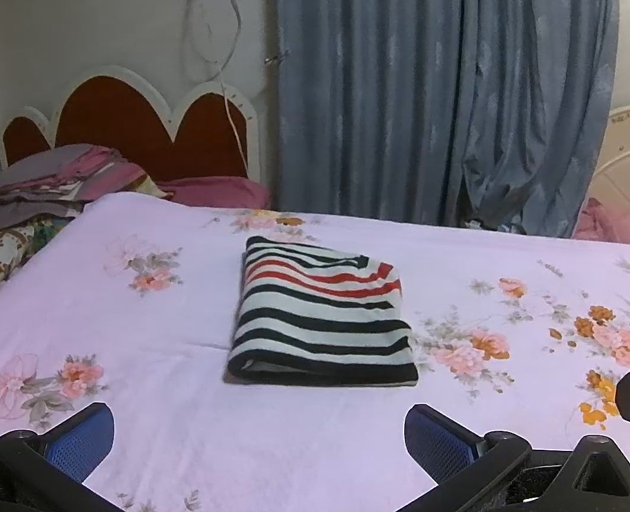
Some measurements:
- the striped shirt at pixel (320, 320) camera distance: 566 mm
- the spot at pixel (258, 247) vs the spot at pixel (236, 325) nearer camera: the spot at pixel (236, 325)
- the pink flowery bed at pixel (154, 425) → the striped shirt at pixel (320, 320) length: 246 mm
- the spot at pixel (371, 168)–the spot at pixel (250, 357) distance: 1485 mm
